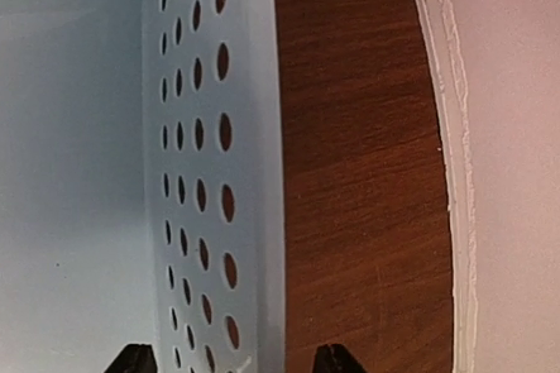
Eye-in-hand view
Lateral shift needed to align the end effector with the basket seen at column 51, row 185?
2.5 in to the left, roughly.

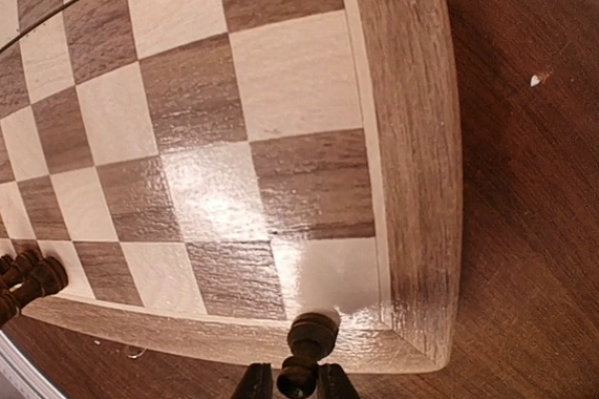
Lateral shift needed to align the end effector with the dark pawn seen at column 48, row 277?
4.4 in to the left, roughly.

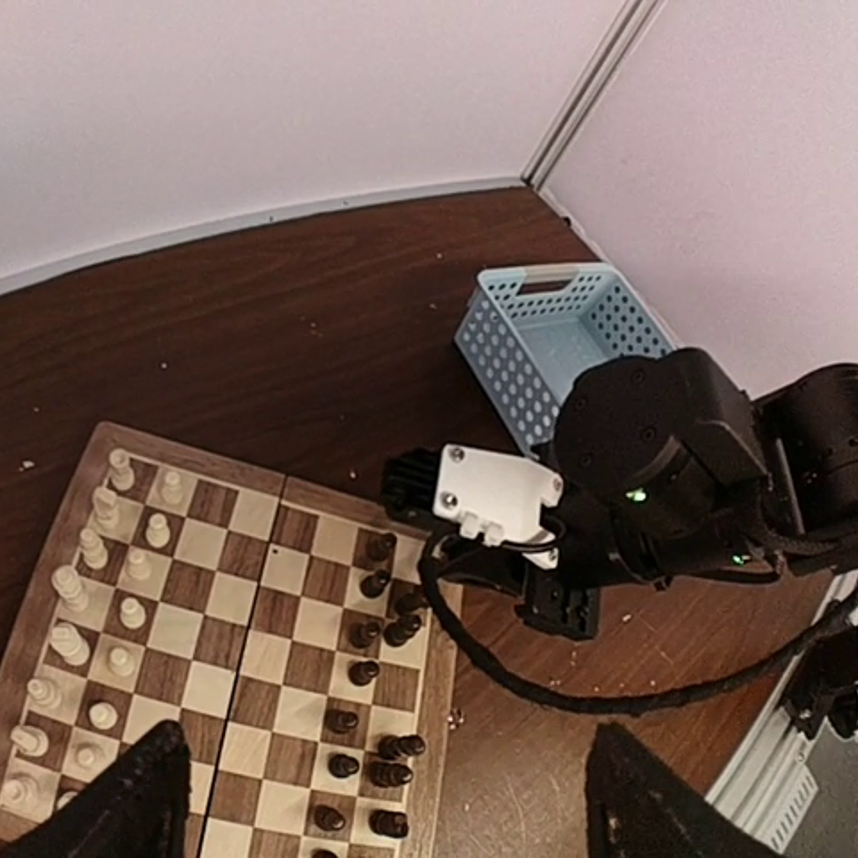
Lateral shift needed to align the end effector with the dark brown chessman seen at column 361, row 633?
0.7 in to the left, roughly.

